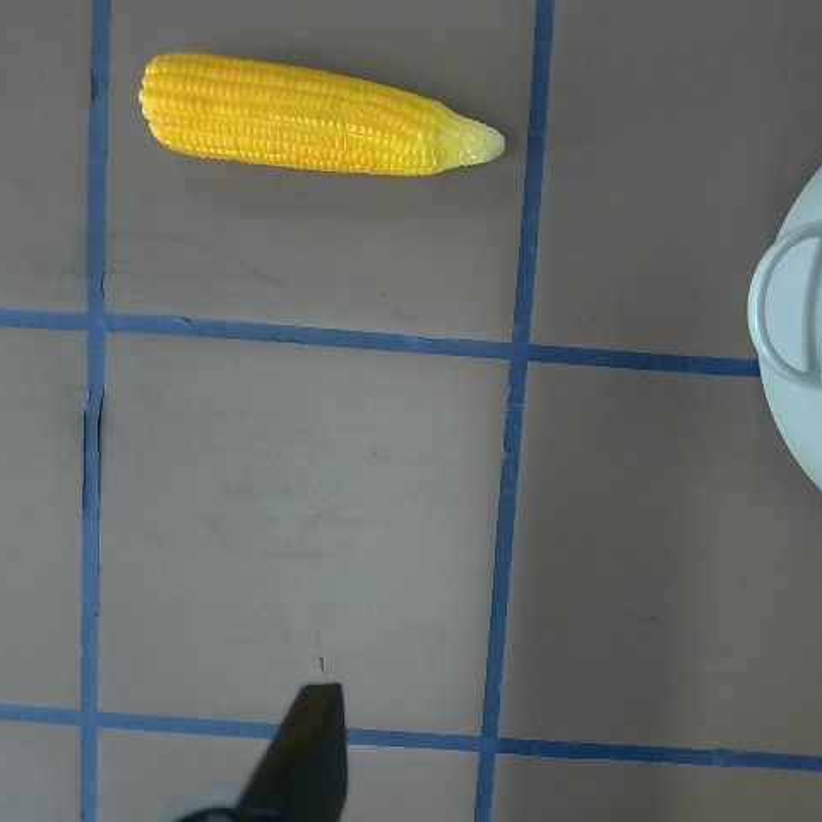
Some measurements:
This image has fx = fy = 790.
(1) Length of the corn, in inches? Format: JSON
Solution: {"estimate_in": 7.2}
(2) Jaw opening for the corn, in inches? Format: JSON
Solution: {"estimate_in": 1.9}
